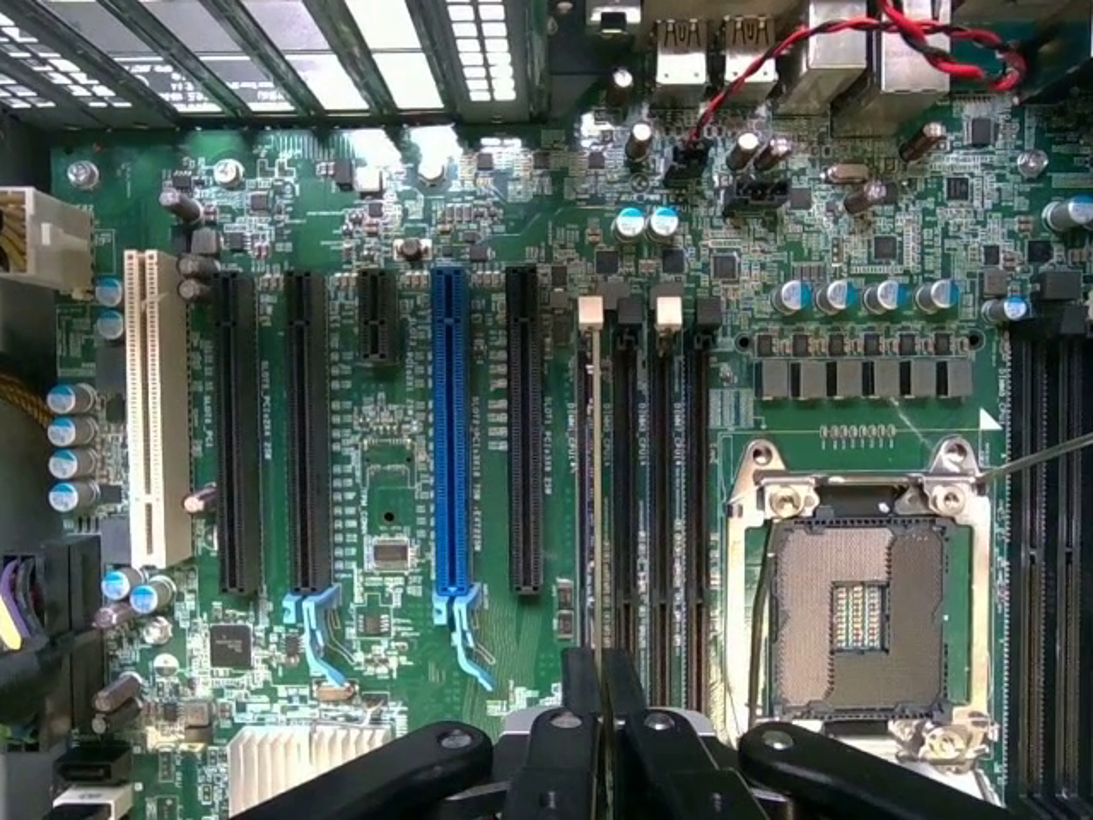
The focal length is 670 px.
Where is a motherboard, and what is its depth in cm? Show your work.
Location: (446, 405)
Endpoints: (57, 469), (1007, 441)
Apparent span = √((1007 − 57)² + (469 − 441)²) = 950 px
Actual span ≈ 26.9 cm
Depth = focal length × actual span ÷ apparent span = 670 × 26.9 ÷ 950 = 19.0 cm
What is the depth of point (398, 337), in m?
0.193
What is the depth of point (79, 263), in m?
0.185
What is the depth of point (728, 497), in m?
0.193
